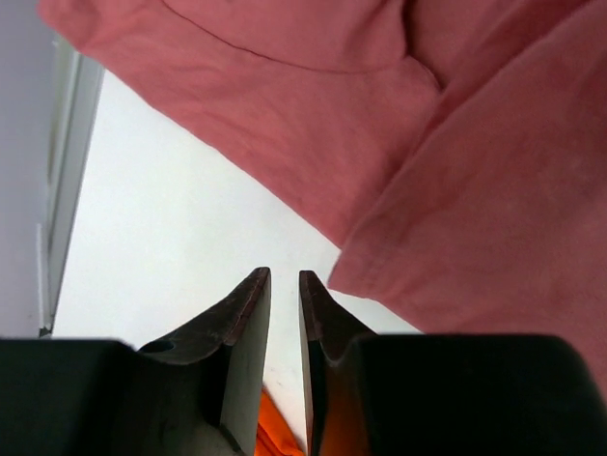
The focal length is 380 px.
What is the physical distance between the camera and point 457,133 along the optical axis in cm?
16.3

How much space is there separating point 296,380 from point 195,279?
11.1 cm

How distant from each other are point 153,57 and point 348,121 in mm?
135

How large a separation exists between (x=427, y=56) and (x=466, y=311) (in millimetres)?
123

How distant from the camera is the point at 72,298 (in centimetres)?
40.8

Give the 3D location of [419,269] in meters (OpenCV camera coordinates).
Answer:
(0.058, 0.020, 0.188)

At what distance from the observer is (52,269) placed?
42.3 centimetres

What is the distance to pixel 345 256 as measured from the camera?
0.189 meters

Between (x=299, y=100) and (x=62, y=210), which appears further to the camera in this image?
(x=62, y=210)

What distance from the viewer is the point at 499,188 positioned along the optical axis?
0.165 metres

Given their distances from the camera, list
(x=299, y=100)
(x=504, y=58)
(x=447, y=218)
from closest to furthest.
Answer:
(x=504, y=58) → (x=447, y=218) → (x=299, y=100)

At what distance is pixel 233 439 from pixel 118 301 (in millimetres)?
341

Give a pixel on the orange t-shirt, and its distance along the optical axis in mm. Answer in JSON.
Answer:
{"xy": [278, 431], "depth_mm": 292}

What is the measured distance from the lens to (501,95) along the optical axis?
156mm

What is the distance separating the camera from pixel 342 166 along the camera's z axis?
20.2 cm

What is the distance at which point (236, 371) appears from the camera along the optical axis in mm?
68

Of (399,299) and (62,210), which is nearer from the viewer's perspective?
(399,299)

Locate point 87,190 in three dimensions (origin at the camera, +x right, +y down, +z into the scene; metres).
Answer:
(-0.193, -0.033, 0.332)
